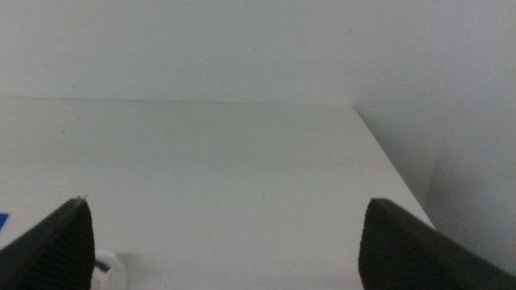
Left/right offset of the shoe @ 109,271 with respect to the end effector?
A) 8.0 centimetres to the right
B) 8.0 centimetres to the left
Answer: B
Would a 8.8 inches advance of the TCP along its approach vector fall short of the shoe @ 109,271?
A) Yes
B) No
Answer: B
